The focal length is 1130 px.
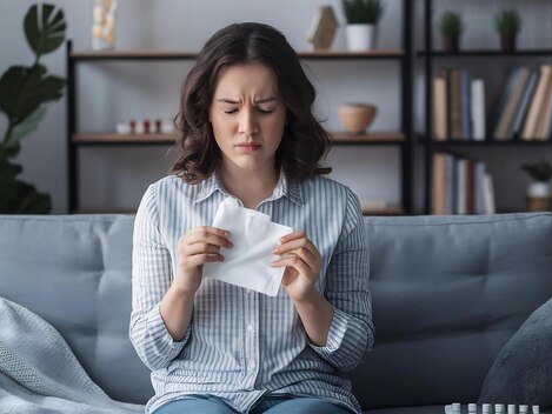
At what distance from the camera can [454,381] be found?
8.24 feet

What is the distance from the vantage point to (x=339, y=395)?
6.71 feet

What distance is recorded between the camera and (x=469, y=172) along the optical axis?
4876mm

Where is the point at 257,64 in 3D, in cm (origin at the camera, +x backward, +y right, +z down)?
(-201, -3, -25)

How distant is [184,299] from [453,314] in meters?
0.82

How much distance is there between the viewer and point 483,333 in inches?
101

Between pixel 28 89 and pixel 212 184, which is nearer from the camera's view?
pixel 212 184

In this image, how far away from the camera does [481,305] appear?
2.55 m

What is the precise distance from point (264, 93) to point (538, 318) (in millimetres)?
793

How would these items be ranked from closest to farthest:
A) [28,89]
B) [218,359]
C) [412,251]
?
[218,359]
[412,251]
[28,89]

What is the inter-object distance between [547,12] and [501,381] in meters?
3.10

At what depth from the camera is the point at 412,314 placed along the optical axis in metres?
2.51

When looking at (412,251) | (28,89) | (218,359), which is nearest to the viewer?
(218,359)

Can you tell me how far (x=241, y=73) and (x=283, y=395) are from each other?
57 centimetres

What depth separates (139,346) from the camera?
199 cm

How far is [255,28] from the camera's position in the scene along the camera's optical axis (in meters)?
2.06

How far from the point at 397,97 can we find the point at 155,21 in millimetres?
1130

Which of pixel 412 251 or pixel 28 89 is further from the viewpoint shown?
pixel 28 89

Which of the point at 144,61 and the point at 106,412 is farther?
the point at 144,61

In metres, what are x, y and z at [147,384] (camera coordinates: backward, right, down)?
(-2.46, -0.28, 0.39)

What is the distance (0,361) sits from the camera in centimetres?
229

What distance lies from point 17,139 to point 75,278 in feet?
6.78

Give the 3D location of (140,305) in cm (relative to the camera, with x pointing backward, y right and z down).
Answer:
(-203, -24, 18)
